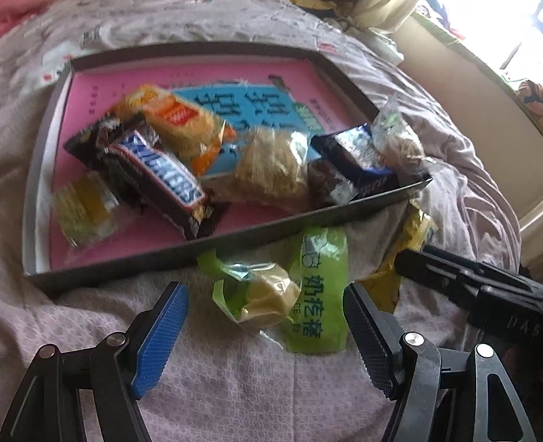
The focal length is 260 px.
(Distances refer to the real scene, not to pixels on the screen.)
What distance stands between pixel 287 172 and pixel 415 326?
0.14 m

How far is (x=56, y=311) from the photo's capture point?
80 millimetres

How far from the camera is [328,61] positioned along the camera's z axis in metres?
0.28

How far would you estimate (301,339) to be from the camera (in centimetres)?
13.8

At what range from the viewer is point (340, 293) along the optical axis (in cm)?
15.1

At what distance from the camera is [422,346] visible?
0.219 feet

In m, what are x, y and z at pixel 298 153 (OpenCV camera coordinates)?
(0.018, -0.043, 0.166)

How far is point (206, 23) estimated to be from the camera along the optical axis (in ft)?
1.20

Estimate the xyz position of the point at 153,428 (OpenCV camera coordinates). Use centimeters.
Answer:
(-5.5, 9.8, 8.6)

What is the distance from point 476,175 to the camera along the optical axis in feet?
1.07

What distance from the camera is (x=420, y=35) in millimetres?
1220

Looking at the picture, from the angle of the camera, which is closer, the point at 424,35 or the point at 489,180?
the point at 489,180

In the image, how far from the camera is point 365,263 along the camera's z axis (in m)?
0.18

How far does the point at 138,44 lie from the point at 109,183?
0.914ft

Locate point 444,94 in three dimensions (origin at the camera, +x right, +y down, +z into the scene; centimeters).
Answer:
(109.6, -79.1, 124.9)

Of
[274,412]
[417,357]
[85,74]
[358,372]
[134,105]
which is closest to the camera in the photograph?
[417,357]

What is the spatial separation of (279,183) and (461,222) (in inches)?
8.46

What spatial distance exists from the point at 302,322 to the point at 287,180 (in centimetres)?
8.5

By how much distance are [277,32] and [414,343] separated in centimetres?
52.5

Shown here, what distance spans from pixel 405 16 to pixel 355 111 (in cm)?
151.2

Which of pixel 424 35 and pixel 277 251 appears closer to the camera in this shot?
pixel 277 251

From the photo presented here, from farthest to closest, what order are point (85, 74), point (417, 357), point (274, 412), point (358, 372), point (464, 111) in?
point (464, 111) → point (85, 74) → point (358, 372) → point (274, 412) → point (417, 357)

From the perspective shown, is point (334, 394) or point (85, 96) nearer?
point (334, 394)
